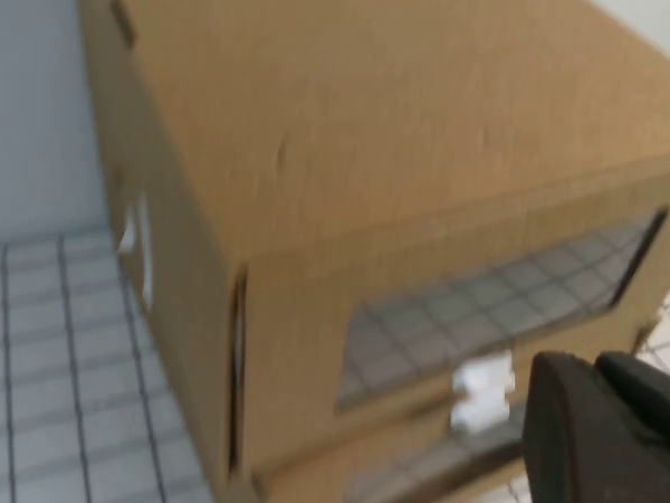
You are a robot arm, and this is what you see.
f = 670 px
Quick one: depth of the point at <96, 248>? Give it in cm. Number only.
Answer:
61.9
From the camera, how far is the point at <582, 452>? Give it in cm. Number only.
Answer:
8.4
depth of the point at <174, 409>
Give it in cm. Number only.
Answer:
51.4
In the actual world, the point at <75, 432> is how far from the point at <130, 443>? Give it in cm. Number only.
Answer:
4.1
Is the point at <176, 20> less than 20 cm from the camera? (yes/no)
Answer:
no
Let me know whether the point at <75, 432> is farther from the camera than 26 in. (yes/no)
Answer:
no
